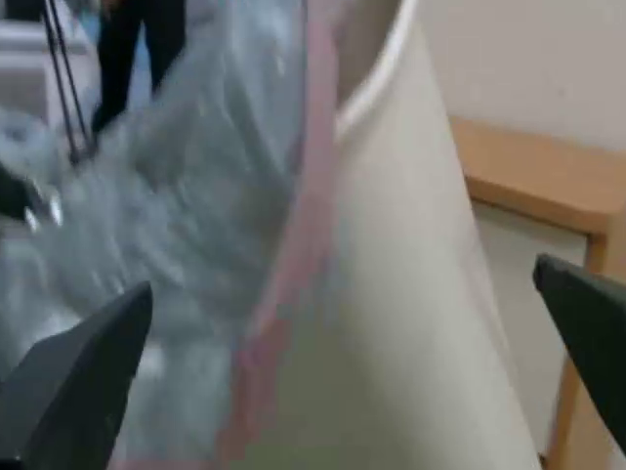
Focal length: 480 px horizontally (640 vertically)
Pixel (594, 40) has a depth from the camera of 641mm.
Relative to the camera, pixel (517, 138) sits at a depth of 657mm.
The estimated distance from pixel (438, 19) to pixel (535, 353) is 502mm.
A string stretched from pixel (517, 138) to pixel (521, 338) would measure 306mm.
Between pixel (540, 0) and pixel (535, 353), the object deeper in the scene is pixel (540, 0).
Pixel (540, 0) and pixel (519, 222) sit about 399mm from each other.
